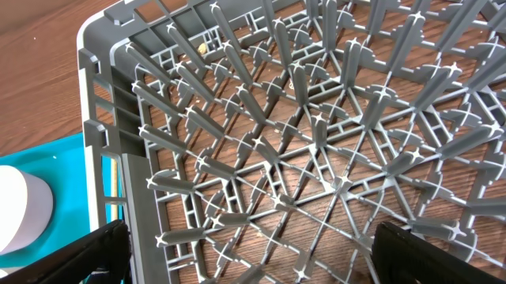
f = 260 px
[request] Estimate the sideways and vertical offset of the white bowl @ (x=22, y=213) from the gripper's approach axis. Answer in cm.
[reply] left 28.1 cm, down 13.9 cm
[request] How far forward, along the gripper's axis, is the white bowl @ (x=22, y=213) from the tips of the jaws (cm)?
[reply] 17.3 cm
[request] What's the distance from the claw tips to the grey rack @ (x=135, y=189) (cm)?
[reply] 22.7 cm
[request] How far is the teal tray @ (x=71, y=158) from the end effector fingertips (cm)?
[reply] 39.4 cm
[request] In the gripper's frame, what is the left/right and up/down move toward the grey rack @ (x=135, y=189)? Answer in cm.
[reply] left 12.8 cm, down 9.5 cm
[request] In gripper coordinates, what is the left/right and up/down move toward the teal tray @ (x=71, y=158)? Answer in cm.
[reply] left 27.1 cm, down 11.1 cm
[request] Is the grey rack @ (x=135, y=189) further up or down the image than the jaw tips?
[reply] up
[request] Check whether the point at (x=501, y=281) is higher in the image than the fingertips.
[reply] no
